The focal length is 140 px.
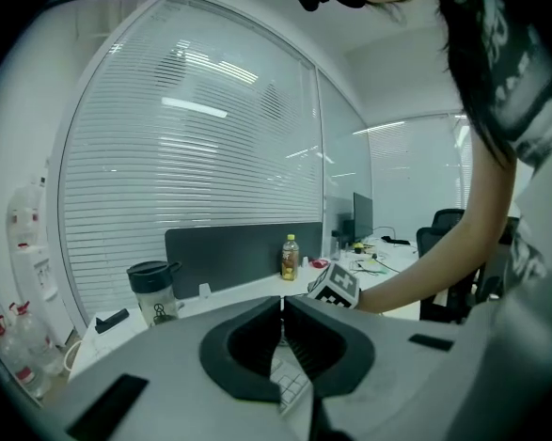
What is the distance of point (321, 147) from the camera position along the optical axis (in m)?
0.92

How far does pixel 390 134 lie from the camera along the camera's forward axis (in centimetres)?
144.7

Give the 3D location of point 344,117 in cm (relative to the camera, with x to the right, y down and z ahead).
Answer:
(70.1, -107.5, 119.0)

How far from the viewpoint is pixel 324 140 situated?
0.94 metres

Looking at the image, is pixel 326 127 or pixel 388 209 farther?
pixel 388 209

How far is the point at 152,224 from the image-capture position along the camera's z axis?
37.1 centimetres

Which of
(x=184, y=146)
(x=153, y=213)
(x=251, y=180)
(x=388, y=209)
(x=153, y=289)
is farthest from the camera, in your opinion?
(x=388, y=209)

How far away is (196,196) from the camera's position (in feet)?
1.52

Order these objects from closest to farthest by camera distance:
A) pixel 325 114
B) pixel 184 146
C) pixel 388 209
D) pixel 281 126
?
pixel 184 146 → pixel 281 126 → pixel 325 114 → pixel 388 209

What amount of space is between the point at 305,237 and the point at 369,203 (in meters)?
0.93

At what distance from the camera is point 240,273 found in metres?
0.54

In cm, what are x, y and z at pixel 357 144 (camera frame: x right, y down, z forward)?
(94.5, -89.3, 139.7)

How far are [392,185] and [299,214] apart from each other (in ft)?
5.28

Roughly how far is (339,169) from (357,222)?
0.46m

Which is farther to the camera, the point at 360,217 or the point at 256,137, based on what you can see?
the point at 360,217

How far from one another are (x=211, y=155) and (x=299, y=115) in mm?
648

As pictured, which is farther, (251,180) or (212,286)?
(251,180)

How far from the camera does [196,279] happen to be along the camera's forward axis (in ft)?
1.40

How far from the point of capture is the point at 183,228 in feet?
1.32

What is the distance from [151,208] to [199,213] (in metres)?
0.16

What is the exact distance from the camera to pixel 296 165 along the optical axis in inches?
30.37

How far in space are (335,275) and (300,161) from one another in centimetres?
72.6

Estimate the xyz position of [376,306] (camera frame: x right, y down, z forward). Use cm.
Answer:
(17.5, 14.9, 19.1)
